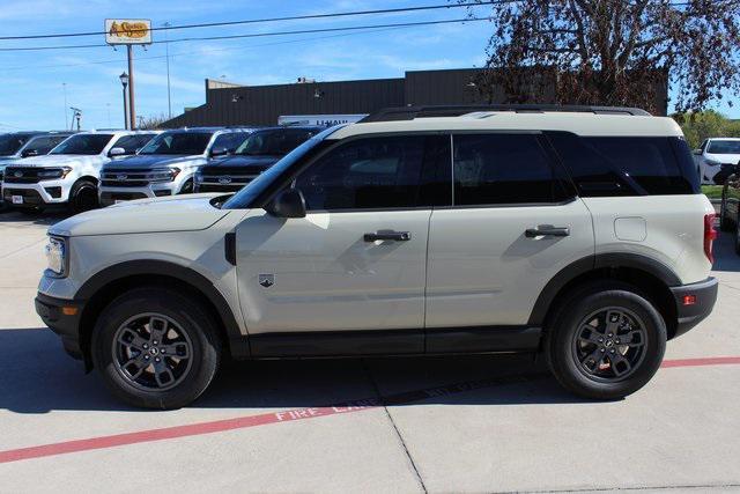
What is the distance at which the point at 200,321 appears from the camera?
4414mm

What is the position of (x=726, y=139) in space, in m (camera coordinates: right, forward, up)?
(11.65, 22.58, 3.51)

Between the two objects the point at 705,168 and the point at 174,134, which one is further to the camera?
the point at 705,168

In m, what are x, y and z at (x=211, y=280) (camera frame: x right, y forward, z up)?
(-1.00, 4.34, -0.21)

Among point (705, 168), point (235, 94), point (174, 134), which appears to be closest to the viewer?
point (174, 134)

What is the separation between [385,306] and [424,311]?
258 millimetres

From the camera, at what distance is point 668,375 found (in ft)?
17.0

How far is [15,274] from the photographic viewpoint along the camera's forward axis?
9.02 m

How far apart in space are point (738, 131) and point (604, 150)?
37916 mm

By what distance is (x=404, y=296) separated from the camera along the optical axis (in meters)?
4.43

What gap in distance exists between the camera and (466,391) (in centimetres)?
490

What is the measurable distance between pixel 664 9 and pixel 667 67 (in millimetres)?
1421

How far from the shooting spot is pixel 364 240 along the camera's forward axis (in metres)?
4.35

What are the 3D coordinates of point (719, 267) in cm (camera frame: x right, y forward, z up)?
(479, 946, -28)

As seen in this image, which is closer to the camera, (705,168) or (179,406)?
(179,406)

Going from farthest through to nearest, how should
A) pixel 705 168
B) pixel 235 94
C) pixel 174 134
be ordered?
1. pixel 235 94
2. pixel 705 168
3. pixel 174 134

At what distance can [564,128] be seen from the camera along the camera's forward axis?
4.65m

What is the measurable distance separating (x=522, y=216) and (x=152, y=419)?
271 cm

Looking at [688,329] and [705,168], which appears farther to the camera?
[705,168]

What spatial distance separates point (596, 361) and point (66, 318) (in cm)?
349

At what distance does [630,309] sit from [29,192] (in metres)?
13.4

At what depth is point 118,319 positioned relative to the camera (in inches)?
173

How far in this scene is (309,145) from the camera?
4.66m
